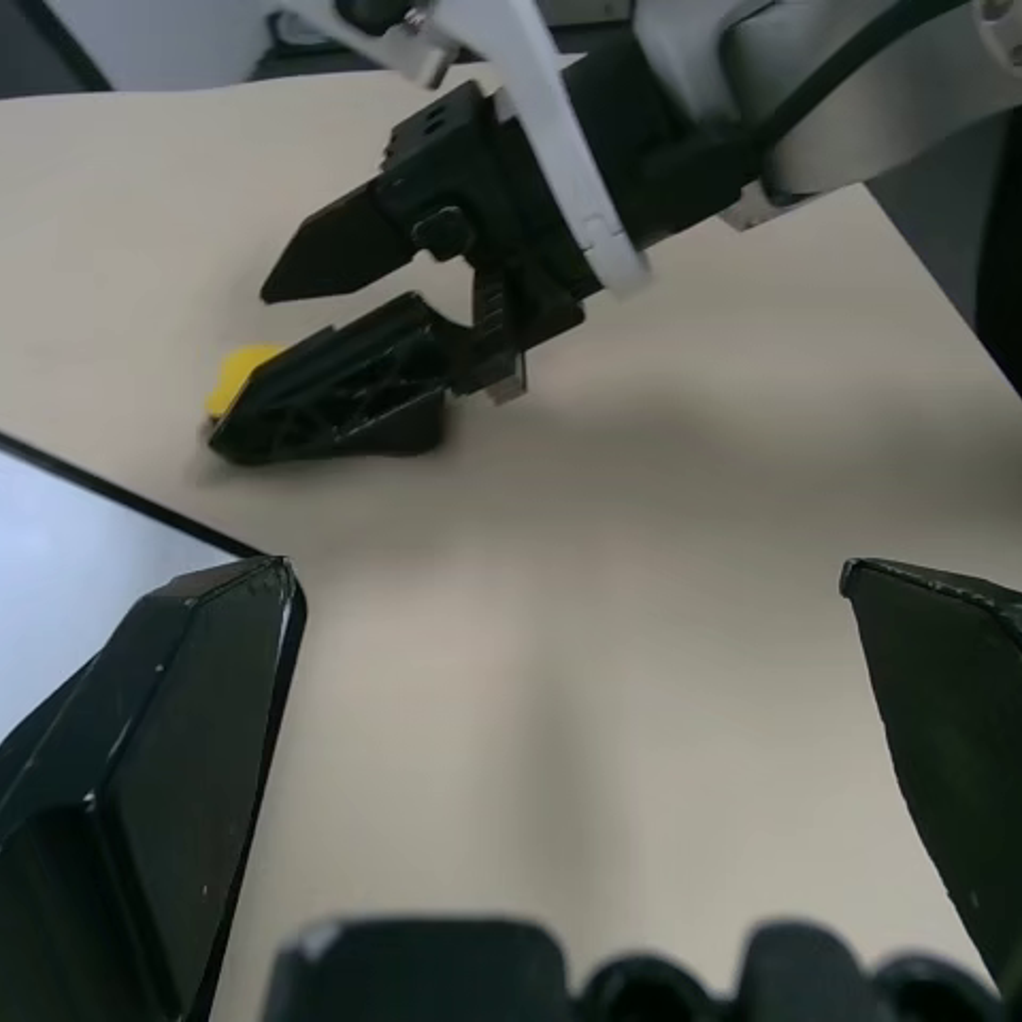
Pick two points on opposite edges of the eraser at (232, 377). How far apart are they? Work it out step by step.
Physical span ≈ 2.6 cm
Endpoints: (206, 409), (260, 346)
Apparent span = √((260 - 206)² + (409 - 346)²) = 83 px
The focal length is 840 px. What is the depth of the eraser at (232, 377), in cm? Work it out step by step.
Depth = focal length · physical span / apparent span = 840 · 2.6 / 83 = 26.3 cm
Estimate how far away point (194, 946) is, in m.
0.070
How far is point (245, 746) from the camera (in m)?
0.084
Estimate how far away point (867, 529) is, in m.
0.237
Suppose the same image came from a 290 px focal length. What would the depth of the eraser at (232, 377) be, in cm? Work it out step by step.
Depth = focal length · physical span / apparent span = 290 · 2.6 / 83 = 9.1 cm
